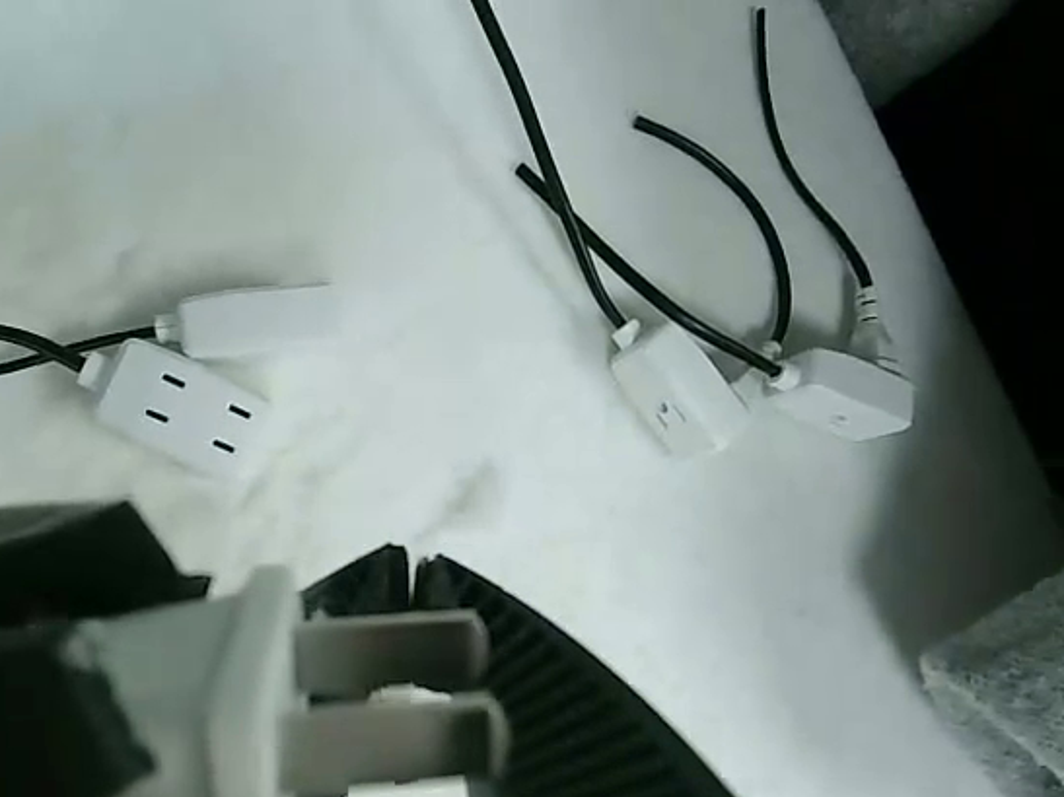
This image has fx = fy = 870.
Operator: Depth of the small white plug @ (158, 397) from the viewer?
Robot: 0.283 m.
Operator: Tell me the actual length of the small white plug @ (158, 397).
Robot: 0.056 m.
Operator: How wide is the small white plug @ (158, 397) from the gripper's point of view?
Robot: 0.031 m.
